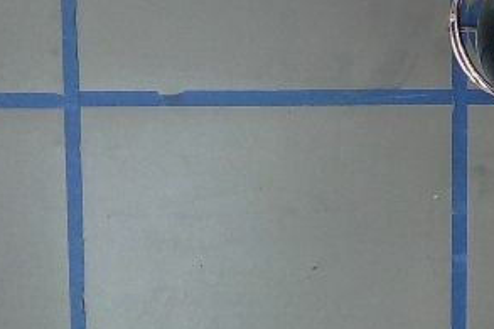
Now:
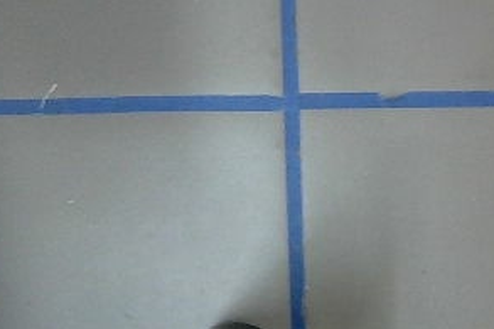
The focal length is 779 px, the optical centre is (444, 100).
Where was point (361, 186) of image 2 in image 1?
[140, 182]
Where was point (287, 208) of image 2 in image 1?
[67, 203]
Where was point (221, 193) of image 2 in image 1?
[2, 188]
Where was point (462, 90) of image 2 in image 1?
[239, 89]
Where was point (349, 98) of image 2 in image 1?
[128, 96]
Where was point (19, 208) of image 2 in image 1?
out of view
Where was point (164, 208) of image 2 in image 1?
out of view
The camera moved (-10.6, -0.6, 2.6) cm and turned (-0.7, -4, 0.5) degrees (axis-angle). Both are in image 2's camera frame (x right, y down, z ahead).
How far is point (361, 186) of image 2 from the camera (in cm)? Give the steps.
Same point in image 1: (140, 182)
Lens distortion: small
Corrected for the turn = (140, 182) rotated by (0.7, 4, -0.5) degrees = (202, 173)
Shift in x = 202 - 361 = -159 px
Pixels from centre = 202 - 444 = -242 px
Depth = (focal length * move right - pixels from centre * move ahead) / shift = (779 * (-10.6) - (-242) * 2.6) / (-159) = (-8257.4 - (-629.2)) / (-159) = -7628.2 / (-159) = 48.0 cm
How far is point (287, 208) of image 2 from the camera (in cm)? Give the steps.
Same point in image 1: (67, 203)
Lens distortion: small
Corrected for the turn = (67, 203) rotated by (0.7, 4, -0.5) degrees = (133, 193)
Shift in x = 133 - 287 = -154 px
Pixels from centre = 133 - 444 = -311 px
Depth = (focal length * move right - pixels from centre * move ahead) / shift = (779 * (-10.6) - (-311) * 2.6) / (-154) = (-8257.4 - (-808.6)) / (-154) = -7448.8 / (-154) = 48.4 cm
